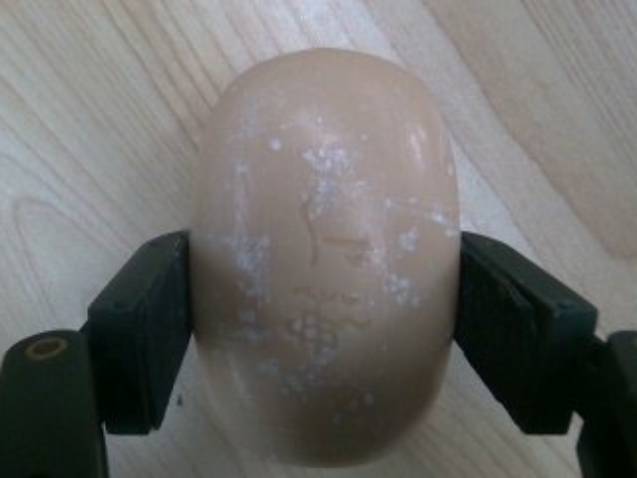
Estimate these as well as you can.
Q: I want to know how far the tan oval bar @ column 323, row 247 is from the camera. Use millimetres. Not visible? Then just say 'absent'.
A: 74
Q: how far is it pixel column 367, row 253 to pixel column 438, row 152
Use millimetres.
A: 23
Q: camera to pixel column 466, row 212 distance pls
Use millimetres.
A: 111
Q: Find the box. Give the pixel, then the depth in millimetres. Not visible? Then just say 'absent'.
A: absent
